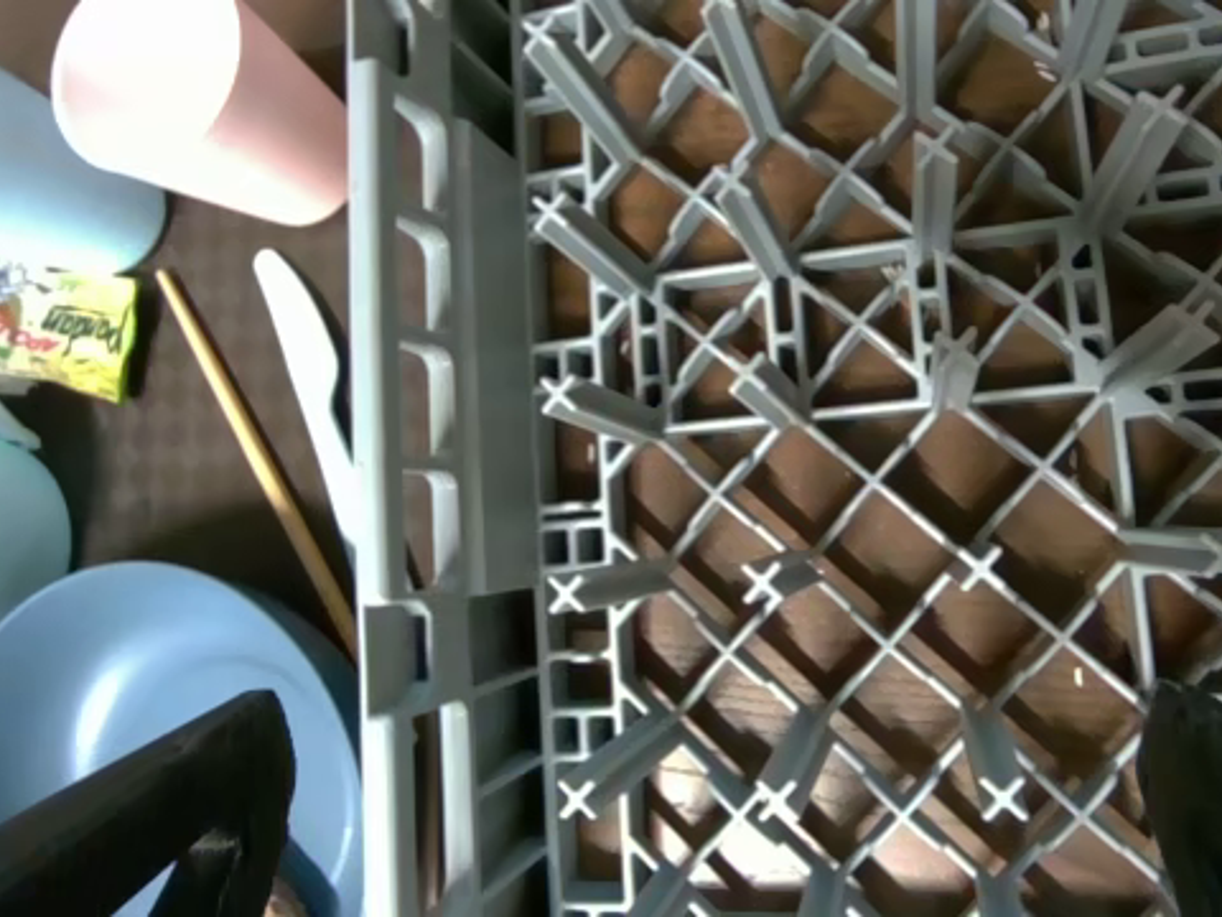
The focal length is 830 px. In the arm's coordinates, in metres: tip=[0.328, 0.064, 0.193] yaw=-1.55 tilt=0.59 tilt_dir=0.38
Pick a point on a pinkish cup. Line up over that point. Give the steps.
Pinkish cup: pixel (199, 113)
Spot straight below the gripper: (853, 624)
Gap right in the image ≈ -0.219 m
Gap up in the image ≈ 0.176 m
Image right, in the arm's axes = (cos(yaw), sin(yaw)) = (cos(-1.55), sin(-1.55)) = (0.021, -1.000)
Image up, in the arm's axes = (-sin(yaw), cos(yaw)) = (1.000, 0.021)
Move = gap right × image right + gap up × image up = -0.219 × (0.021, -1.000) + 0.176 × (1.000, 0.021) = (0.171, 0.223) m
New position = tip + move = (0.328, 0.064) + (0.171, 0.223) = (0.499, 0.287) m
Length of the move = √(0.171² + 0.223²) = 0.281 m
Lined up to begin with (within 0.02 m)? 0.281 ≥ 0.02, so no
